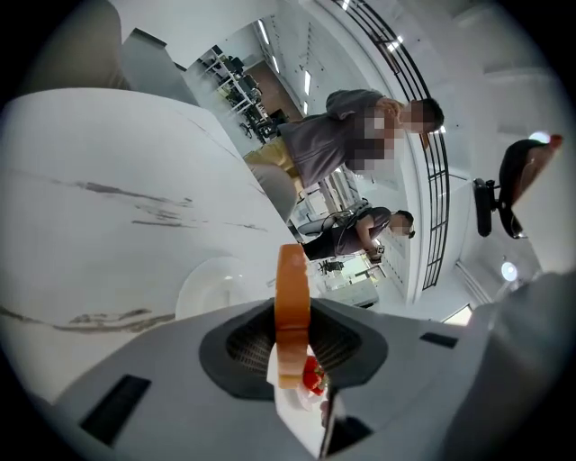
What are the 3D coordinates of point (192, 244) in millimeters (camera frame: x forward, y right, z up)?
(138, -111, -16)

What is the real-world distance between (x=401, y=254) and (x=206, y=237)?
4109 millimetres

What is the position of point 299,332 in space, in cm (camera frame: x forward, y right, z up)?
(8.4, 0.8, -7.4)

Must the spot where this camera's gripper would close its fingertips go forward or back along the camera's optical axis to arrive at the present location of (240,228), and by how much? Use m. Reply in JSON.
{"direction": "forward", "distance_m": 0.130}

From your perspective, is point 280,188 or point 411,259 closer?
point 280,188

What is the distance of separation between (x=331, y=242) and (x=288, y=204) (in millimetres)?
673

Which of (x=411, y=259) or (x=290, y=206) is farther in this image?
(x=411, y=259)

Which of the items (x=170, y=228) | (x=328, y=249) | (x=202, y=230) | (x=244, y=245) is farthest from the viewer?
(x=328, y=249)

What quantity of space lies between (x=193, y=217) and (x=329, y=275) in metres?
5.907

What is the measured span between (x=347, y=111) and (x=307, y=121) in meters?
0.209

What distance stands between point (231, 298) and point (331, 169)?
756mm

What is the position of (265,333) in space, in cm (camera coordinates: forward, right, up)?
(8.2, -1.6, -7.4)

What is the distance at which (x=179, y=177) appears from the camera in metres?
0.150

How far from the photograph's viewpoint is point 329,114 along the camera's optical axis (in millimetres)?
542

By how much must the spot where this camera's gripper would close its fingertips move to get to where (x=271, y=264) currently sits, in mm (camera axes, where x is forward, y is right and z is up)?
(173, -43, -19)

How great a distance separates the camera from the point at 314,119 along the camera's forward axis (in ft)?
1.859

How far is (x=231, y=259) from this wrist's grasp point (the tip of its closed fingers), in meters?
0.111

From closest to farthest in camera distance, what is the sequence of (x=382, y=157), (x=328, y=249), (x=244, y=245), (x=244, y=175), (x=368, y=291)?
(x=244, y=245) → (x=244, y=175) → (x=382, y=157) → (x=328, y=249) → (x=368, y=291)

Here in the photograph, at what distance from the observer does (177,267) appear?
0.366ft

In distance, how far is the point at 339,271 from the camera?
5.384 metres

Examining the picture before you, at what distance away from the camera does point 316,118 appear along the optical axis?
22.32 inches

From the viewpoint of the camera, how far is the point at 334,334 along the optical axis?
0.065 m

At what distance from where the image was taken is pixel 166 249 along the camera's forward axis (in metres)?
0.108

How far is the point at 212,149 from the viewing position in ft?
0.812

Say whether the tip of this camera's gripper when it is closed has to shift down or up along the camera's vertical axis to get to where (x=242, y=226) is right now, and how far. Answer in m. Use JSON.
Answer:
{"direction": "up", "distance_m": 0.061}

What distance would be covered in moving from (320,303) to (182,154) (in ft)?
0.873

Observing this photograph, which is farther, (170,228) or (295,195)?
(295,195)
